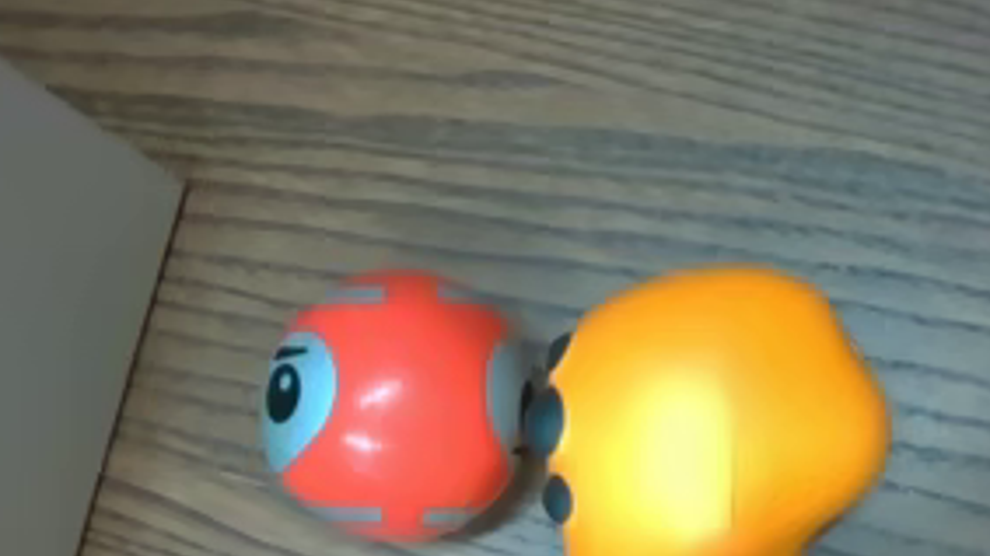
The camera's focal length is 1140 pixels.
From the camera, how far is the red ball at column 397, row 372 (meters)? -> Approx. 0.226 m
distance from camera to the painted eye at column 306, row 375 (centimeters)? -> Approx. 22.8 cm
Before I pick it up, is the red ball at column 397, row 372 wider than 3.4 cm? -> Yes
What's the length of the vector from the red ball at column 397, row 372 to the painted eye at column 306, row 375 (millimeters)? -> Approx. 19 mm
